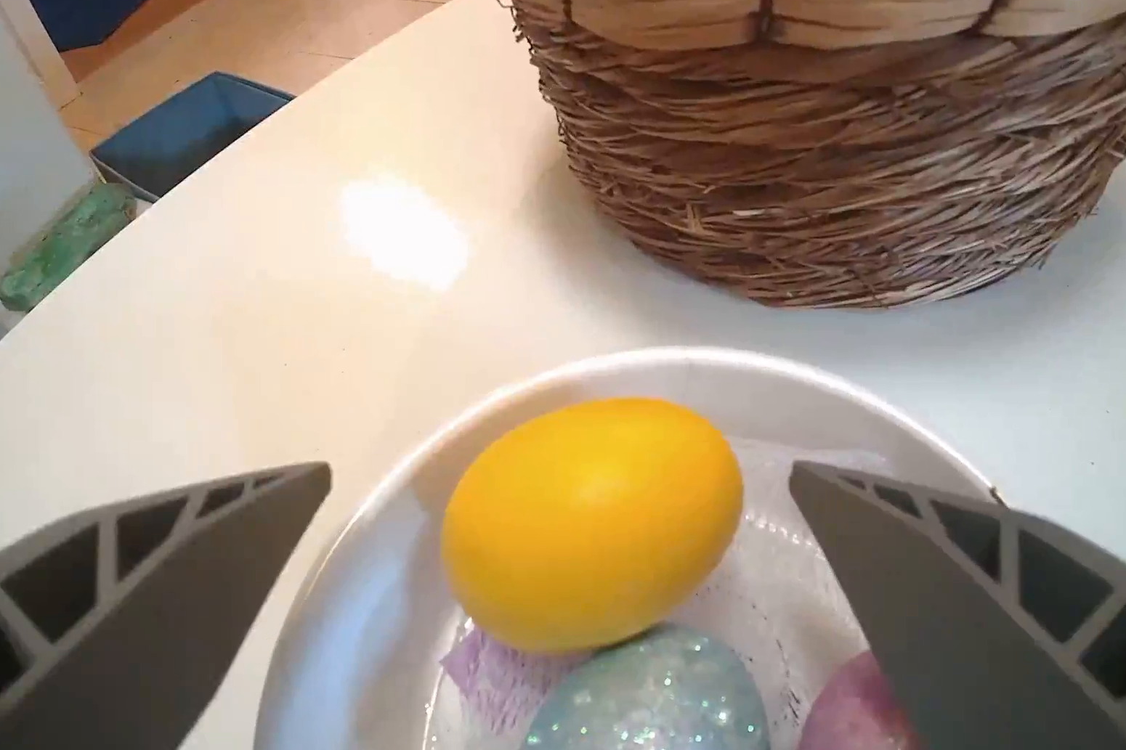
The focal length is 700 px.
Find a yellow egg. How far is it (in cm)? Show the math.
Location: (593, 517)
Edge pixels: (446, 573), (739, 475)
Apparent size = √((739 - 446)² + (573 - 475)²) = 309 px
Physical size ≈ 5.2 cm
Depth = focal length · physical size / apparent size = 700 · 5.2 / 309 = 11.8 cm
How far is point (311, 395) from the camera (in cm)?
22.3
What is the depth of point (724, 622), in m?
0.147
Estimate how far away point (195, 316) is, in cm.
25.8
